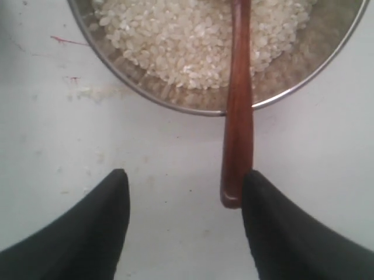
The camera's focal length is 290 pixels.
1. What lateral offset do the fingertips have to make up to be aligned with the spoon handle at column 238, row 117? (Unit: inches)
1.0 in right.
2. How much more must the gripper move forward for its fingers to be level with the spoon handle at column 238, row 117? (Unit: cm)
3.0 cm.
